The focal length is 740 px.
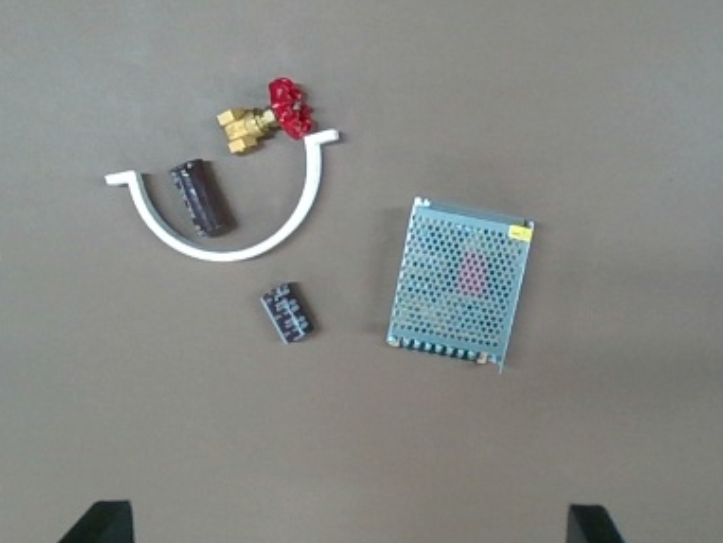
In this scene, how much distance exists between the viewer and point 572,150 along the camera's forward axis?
0.617 meters

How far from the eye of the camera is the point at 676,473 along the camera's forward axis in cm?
64.8

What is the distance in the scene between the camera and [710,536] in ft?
2.144

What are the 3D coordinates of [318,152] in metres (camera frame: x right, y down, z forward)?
(-0.036, -0.102, 0.632)

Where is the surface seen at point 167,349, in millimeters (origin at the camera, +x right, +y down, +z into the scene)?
(-173, 69, 666)

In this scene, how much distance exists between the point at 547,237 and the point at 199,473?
1.247 feet

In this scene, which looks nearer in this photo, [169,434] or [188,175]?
[188,175]

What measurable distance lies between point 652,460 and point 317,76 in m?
0.451

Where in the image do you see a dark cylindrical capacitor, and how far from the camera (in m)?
(205, 201), 0.619 m

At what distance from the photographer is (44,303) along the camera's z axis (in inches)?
26.30

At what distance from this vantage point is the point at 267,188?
64.0 centimetres

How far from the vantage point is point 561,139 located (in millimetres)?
617

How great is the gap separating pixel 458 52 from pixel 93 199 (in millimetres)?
341

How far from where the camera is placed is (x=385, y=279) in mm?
643

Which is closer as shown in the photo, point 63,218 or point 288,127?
point 288,127

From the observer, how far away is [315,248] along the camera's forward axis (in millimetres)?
644

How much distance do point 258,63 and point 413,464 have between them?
0.378m
